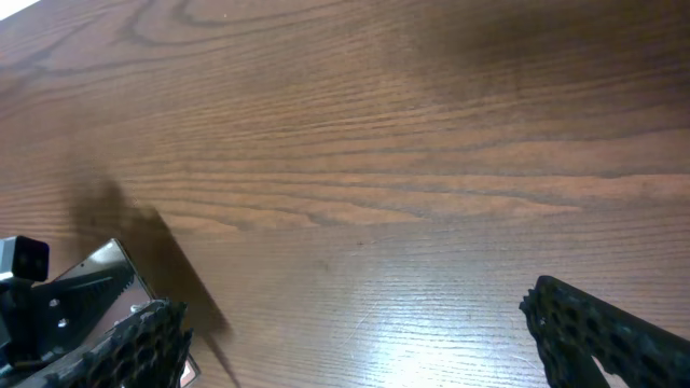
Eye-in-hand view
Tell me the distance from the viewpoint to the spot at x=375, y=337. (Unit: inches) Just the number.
11.3
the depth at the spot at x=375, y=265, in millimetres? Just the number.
290
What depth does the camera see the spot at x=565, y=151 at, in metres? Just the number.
0.242
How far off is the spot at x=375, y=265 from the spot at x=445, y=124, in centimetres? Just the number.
12.7
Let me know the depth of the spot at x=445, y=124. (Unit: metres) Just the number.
0.274
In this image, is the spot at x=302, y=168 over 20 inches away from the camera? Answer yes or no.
No
